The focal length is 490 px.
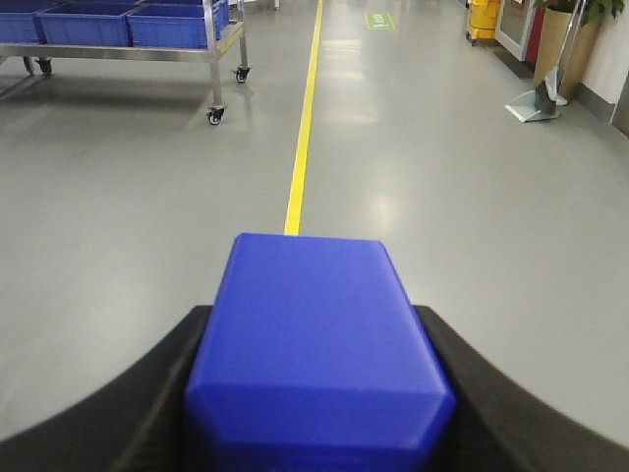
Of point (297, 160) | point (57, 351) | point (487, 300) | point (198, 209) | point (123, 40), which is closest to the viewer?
point (57, 351)

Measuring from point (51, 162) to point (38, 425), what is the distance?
2.547m

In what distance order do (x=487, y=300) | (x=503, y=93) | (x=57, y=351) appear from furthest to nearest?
(x=503, y=93) → (x=487, y=300) → (x=57, y=351)

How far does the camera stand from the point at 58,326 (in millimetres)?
1441

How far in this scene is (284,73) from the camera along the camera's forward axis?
3.447 meters

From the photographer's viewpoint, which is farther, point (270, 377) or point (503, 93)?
point (503, 93)

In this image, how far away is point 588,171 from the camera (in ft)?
7.496

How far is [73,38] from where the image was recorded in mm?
2590

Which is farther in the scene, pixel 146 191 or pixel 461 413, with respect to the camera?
pixel 146 191

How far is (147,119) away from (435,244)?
1801 mm

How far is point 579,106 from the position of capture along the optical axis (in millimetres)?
2983

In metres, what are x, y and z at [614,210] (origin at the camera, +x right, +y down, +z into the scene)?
(1.229, -0.039, 2.004)

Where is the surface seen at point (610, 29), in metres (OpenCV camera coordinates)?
(1.625, -1.050, 2.680)

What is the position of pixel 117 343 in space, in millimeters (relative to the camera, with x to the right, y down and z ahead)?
(-556, 350, 1387)

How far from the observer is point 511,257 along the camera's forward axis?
5.716 feet

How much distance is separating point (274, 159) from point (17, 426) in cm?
151.1

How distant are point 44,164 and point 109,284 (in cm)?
101.9

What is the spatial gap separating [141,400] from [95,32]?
2894 millimetres

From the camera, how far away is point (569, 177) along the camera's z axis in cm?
223.7

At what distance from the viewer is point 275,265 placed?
0.422ft

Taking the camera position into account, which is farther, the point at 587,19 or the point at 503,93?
the point at 503,93

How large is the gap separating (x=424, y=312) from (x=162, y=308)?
1500mm

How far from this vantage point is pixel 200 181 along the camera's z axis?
7.091 feet
